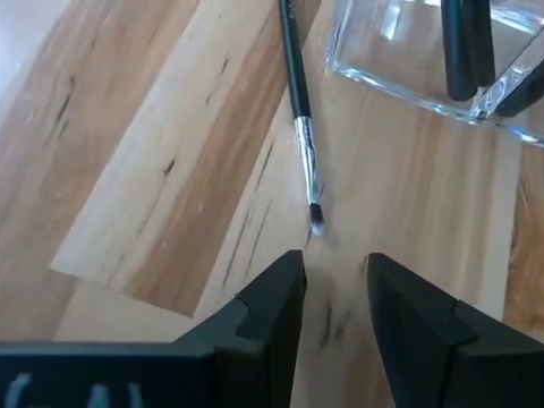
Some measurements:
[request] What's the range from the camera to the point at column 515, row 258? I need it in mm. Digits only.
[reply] 110
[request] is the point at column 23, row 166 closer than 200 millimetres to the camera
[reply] Yep.
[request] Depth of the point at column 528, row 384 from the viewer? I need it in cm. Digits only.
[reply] 4.0
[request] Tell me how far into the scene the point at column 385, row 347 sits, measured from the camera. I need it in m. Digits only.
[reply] 0.086
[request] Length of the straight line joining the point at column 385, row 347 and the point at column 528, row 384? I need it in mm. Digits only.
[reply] 48
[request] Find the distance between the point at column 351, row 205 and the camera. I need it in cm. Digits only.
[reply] 11.5
